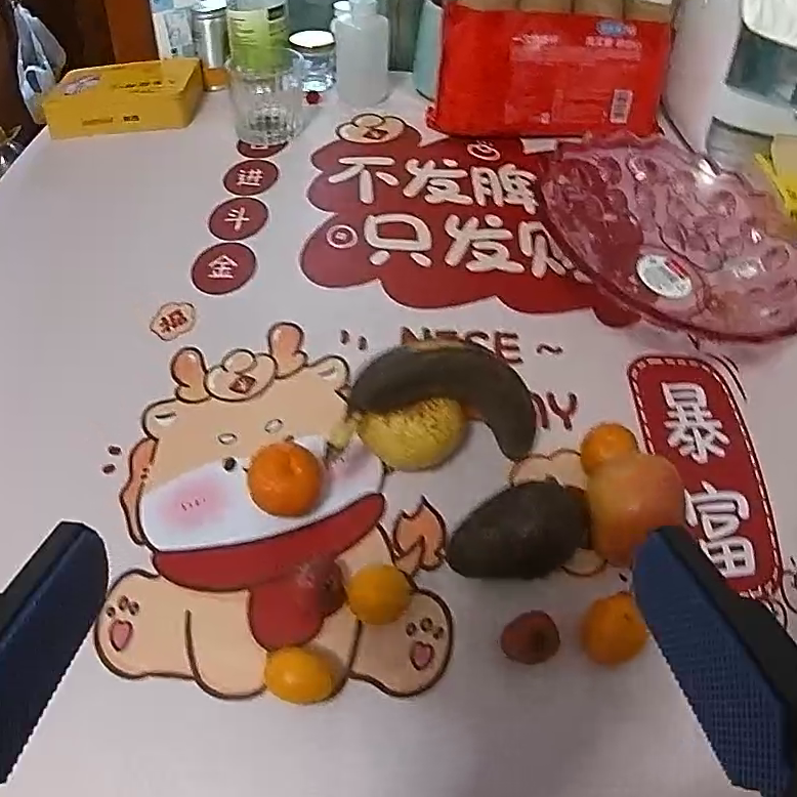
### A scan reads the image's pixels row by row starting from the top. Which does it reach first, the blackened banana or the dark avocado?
the blackened banana

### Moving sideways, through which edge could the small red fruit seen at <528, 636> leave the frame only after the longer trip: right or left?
left

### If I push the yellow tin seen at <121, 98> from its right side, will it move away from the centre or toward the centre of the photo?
away from the centre

